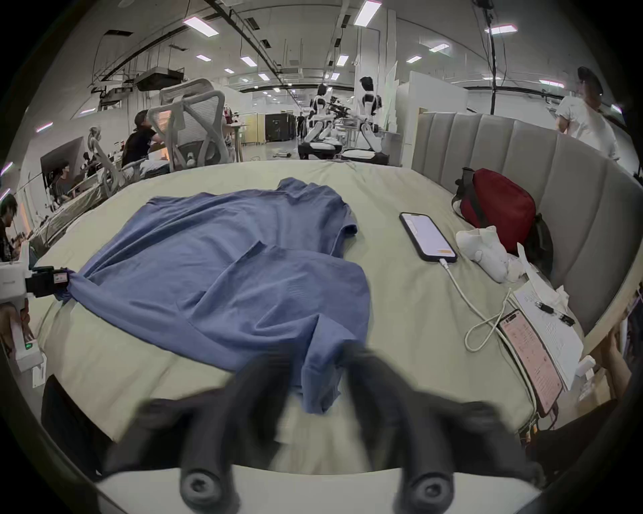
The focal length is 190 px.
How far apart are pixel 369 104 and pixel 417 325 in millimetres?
2862

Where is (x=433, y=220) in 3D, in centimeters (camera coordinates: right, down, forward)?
(26.9, -9.0, 40.4)

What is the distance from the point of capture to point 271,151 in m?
4.279

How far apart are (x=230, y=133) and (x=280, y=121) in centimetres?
589.9

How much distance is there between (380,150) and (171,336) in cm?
309.9

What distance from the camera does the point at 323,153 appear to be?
3.182m

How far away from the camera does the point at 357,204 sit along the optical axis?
0.442 metres

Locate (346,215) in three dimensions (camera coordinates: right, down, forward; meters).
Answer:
(0.047, -0.078, 0.347)

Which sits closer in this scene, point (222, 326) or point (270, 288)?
point (222, 326)

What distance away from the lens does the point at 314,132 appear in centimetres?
308.6

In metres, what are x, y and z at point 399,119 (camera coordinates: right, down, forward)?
(1.279, -2.252, 2.427)

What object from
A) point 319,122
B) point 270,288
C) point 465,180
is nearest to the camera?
point 270,288

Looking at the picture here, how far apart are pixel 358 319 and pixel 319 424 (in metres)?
0.110

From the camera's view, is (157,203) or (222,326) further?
(157,203)

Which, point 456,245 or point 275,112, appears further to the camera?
point 275,112

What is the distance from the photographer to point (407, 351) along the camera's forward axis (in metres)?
0.165

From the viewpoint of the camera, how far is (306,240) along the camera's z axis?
11.42 inches

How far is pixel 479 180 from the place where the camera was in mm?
368

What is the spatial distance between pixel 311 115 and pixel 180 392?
3957mm

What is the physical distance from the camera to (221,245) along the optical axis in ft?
0.894

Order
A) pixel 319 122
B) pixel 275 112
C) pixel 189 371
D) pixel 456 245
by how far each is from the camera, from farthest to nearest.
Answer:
pixel 275 112 → pixel 319 122 → pixel 456 245 → pixel 189 371

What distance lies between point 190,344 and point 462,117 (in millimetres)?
966

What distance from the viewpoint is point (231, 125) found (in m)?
1.071
